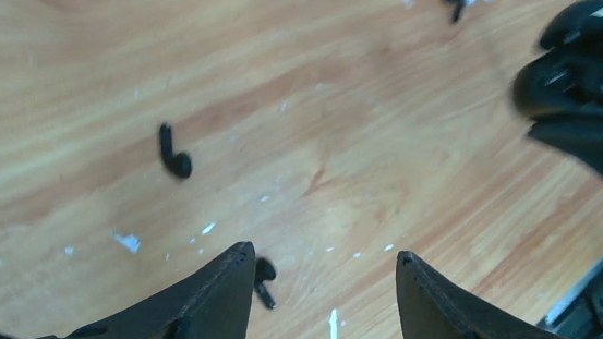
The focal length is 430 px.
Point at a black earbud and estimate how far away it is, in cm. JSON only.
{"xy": [178, 162], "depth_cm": 23.0}
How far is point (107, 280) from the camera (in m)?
0.221
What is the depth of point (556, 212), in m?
0.381
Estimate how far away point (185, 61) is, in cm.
24.1
